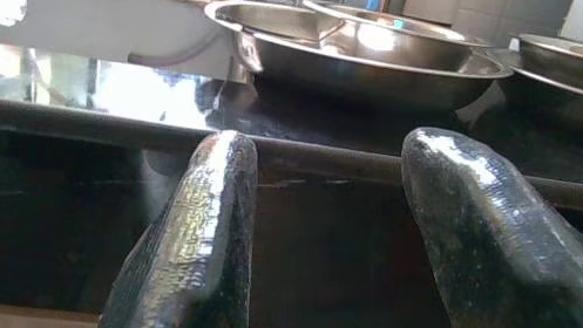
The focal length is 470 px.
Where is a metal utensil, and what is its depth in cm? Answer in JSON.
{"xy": [367, 62], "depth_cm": 23.3}
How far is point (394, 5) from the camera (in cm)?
46.1
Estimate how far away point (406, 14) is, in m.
0.590
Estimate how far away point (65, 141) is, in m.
0.202
